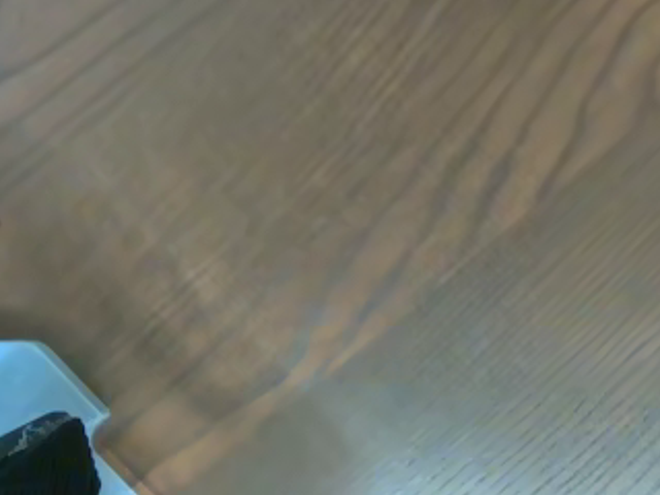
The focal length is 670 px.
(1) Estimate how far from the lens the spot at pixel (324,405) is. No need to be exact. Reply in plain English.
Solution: 35 cm from the camera.
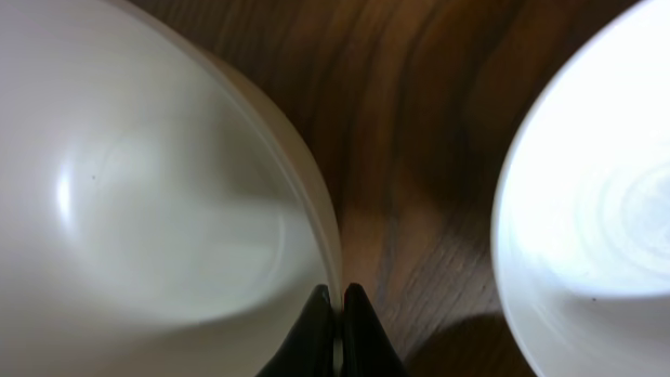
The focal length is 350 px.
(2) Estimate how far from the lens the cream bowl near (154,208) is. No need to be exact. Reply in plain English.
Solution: 14 cm from the camera.
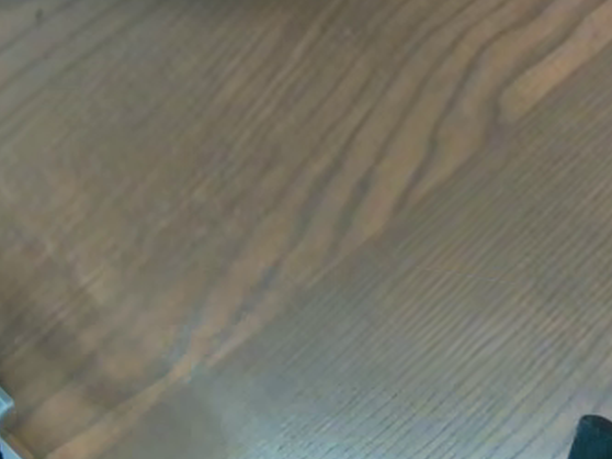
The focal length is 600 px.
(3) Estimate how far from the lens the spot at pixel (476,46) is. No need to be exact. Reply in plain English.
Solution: 35 cm from the camera.
